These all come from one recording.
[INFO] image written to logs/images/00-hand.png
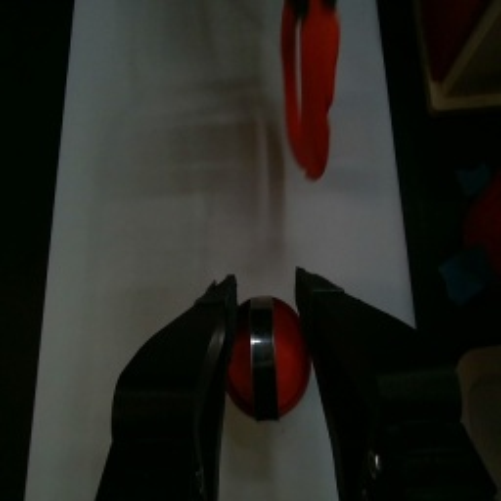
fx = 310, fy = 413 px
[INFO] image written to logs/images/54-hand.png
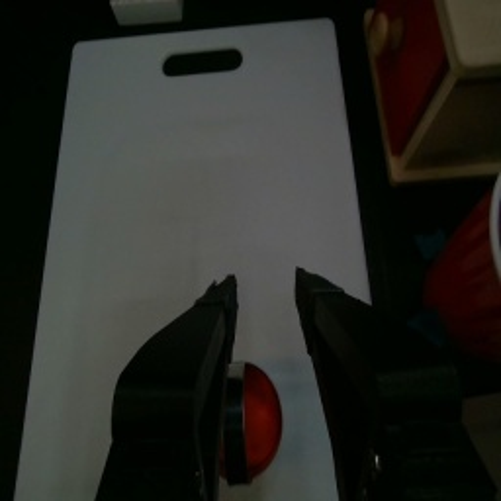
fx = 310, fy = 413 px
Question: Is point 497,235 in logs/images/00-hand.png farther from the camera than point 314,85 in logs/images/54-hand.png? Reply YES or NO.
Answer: NO

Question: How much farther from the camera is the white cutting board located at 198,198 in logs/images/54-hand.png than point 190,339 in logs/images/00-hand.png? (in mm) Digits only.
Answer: 174

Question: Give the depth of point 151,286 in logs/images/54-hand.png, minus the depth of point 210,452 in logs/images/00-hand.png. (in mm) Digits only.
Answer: 146

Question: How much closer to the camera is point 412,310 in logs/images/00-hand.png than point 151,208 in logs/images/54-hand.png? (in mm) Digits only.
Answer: 58

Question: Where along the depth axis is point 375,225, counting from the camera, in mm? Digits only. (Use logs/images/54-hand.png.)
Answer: 249

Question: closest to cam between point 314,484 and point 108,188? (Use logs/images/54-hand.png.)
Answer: point 314,484

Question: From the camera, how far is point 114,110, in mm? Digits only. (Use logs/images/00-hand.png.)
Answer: 248

